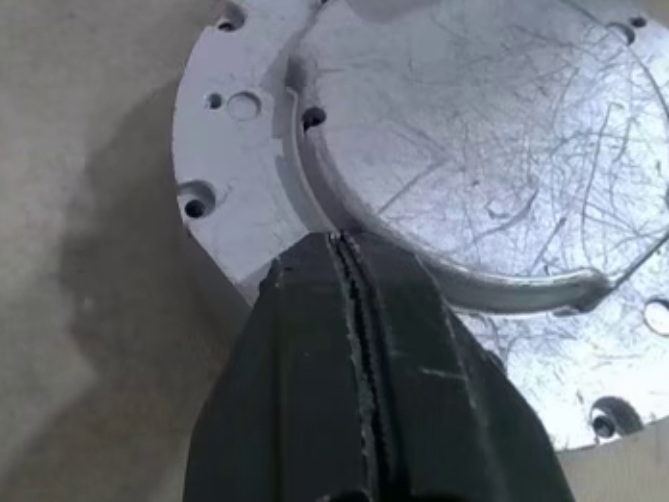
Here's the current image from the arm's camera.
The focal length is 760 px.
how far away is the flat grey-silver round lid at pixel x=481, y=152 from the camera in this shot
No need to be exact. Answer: Roughly 11 cm.
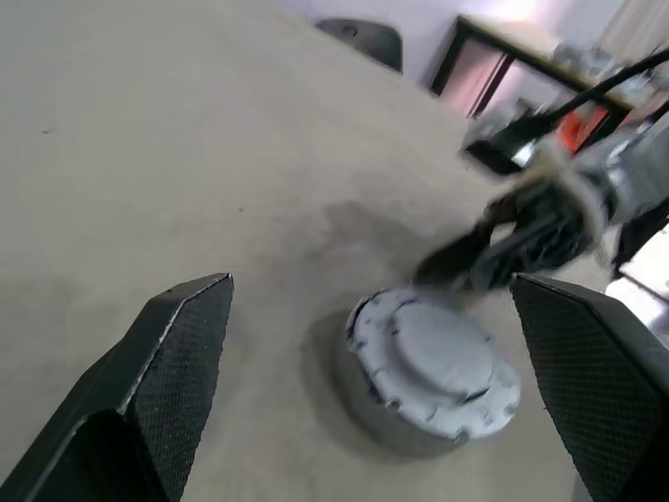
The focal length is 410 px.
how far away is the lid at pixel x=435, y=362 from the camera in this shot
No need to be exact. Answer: Roughly 19 cm.
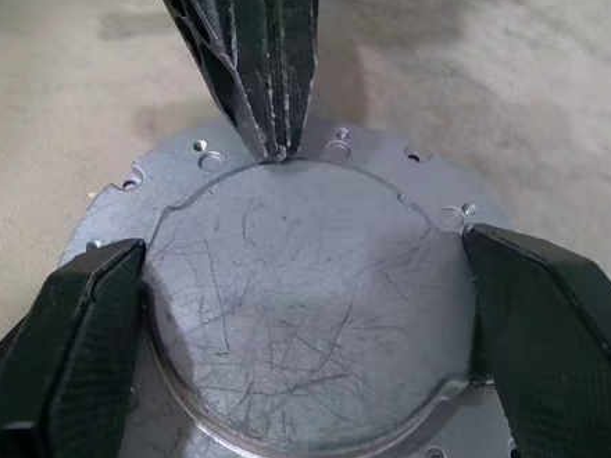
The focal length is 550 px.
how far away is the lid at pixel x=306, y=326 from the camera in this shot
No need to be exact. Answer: Roughly 9 cm.
